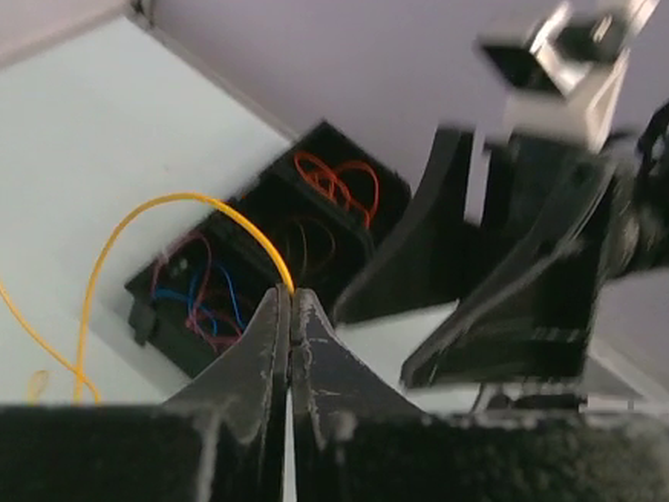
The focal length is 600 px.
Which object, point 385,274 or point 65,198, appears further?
point 65,198

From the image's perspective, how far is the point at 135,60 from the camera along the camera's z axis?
814 mm

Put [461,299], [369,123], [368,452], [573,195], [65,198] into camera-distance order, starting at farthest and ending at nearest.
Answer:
1. [369,123]
2. [65,198]
3. [461,299]
4. [573,195]
5. [368,452]

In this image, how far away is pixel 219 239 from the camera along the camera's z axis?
0.62m

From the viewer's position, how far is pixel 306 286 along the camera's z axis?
702 millimetres

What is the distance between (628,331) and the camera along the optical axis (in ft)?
2.79

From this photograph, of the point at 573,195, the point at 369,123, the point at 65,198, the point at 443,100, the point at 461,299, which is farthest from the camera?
the point at 369,123

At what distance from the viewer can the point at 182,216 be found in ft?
2.29

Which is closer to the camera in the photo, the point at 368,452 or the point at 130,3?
the point at 368,452

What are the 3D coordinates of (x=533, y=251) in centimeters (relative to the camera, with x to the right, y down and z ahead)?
(8.2, 0.0, 25.2)

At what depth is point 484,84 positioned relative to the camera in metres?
0.74

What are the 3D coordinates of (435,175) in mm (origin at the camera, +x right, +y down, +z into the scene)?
(53, -40, 318)

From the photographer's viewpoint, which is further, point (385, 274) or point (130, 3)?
point (130, 3)

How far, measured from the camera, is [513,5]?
26.43 inches

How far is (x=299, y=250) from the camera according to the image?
720mm

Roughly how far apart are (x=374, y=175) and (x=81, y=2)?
47.3 centimetres

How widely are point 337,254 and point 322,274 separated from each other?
31 mm

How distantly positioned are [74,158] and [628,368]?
2.546ft

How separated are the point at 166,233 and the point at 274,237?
127 millimetres

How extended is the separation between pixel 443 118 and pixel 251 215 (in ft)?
0.95

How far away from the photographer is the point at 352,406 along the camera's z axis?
0.08m

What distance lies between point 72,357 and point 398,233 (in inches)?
15.24

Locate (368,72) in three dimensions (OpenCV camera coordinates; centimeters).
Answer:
(4.5, -24.1, 80.2)
